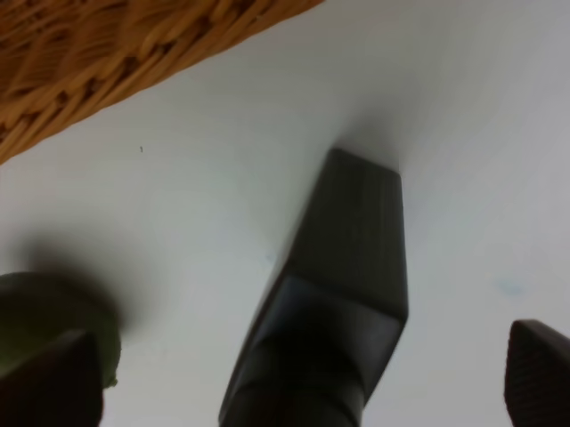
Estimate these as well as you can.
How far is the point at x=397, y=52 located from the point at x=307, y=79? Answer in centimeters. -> 3.8 cm
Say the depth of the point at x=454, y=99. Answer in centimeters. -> 22.1 cm
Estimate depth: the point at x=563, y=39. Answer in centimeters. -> 20.7 cm
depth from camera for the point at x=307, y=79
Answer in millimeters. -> 228 mm
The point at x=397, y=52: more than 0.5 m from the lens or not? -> nope
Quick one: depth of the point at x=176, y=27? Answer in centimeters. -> 16.9 cm
